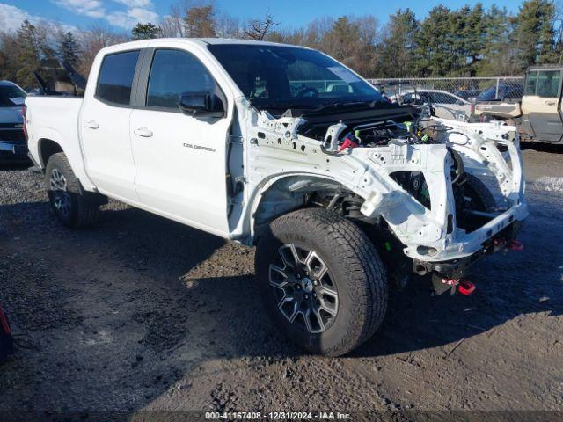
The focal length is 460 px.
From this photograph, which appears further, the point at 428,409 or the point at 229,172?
the point at 229,172

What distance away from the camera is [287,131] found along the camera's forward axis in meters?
2.96

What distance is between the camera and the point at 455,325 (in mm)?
3447

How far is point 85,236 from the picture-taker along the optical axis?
5.48m

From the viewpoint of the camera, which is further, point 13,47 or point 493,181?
point 13,47

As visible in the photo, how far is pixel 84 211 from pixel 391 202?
13.5 feet

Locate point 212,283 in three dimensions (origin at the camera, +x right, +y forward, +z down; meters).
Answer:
(-0.63, 4.20, 0.66)

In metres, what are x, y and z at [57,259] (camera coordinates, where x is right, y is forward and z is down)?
(-2.33, 4.79, 0.51)

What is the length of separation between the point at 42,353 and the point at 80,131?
256cm

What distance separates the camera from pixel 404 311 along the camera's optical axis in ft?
12.0

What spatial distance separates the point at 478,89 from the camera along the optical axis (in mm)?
19438

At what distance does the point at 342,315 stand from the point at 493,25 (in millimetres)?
51648

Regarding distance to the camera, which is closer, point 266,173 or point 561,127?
point 266,173

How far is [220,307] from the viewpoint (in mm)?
3773

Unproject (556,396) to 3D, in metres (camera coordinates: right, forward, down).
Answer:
(1.61, 2.70, 1.08)

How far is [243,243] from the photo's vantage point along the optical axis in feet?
11.8

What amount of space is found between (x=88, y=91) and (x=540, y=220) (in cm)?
539

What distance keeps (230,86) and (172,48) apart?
914 mm

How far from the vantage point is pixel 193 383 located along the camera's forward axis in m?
2.84

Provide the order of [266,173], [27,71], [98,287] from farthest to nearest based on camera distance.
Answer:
1. [27,71]
2. [98,287]
3. [266,173]

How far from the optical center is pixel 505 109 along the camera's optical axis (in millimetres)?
11633

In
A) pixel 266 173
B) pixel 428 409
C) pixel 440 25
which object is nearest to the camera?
pixel 428 409

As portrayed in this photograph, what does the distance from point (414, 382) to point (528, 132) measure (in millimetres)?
10067
